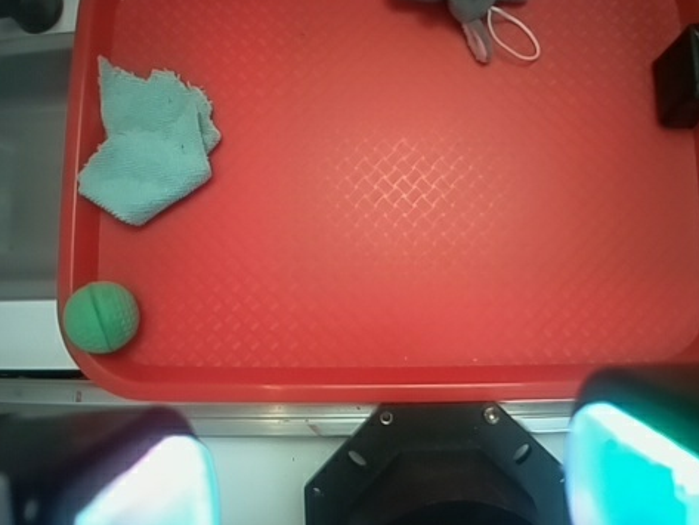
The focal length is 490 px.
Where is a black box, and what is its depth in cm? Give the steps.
Location: (692, 74)
Edges: (684, 32), (695, 124)
Apparent size = sqrt((695 - 684)^2 + (124 - 32)^2) = 93 px
Physical size ≈ 5.5 cm
Depth = focal length * physical size / apparent size = 490 * 5.5 / 93 = 29.0 cm
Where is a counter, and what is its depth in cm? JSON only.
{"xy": [281, 475], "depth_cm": 28.4}
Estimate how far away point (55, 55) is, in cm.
30.5
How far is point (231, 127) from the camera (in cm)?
30.1
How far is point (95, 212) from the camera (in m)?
0.292
